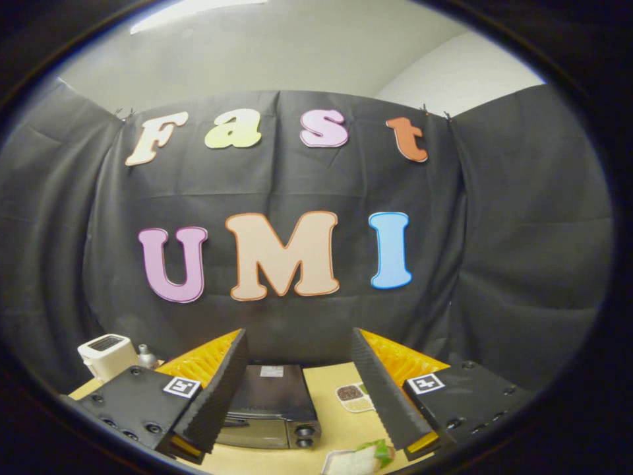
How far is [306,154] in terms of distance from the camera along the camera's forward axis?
74.0cm

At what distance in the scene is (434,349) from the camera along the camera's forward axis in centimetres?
77.9

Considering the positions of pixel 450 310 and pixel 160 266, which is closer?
pixel 160 266

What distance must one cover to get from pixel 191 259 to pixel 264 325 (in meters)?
0.347

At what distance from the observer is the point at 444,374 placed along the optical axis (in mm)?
63

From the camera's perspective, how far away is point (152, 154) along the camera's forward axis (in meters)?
0.630

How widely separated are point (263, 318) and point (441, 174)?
3.340 ft

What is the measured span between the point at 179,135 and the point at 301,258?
754 mm

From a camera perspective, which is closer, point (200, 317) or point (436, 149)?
point (200, 317)

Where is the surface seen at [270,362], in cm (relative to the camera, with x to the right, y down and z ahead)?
(-15.6, 50.6, 63.1)

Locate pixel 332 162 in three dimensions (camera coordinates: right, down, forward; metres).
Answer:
(0.062, -0.317, 0.754)

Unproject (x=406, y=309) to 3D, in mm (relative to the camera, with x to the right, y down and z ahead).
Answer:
(354, 313, 747)

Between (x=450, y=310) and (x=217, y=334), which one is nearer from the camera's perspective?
(x=217, y=334)

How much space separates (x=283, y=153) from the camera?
723 mm

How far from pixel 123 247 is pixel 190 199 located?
0.359 m

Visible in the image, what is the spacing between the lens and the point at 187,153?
655 mm

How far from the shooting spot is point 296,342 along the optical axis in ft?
2.156

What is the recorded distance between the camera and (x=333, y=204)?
73.1 cm

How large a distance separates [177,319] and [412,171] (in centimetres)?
114.1

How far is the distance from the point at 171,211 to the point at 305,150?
1.791 ft

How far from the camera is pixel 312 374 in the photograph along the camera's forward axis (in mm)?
593
